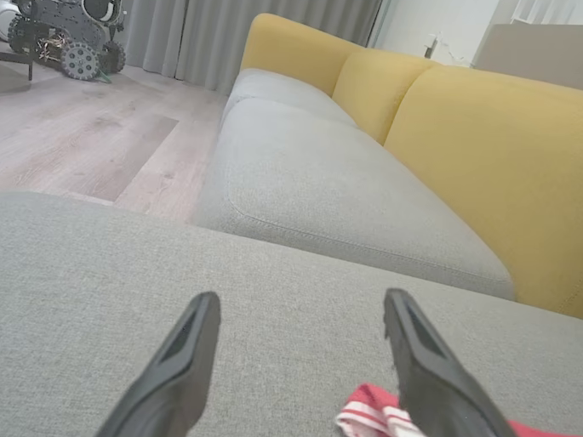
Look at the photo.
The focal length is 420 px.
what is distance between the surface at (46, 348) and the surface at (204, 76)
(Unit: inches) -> Close to 140.8in.
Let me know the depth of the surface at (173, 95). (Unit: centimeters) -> Roughly 292.3cm.
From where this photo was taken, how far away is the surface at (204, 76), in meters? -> 3.553m, roughly.
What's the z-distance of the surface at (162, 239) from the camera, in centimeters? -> About 41.1cm from the camera.
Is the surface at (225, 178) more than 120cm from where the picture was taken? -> No.
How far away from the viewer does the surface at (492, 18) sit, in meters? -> Close to 1.775m.
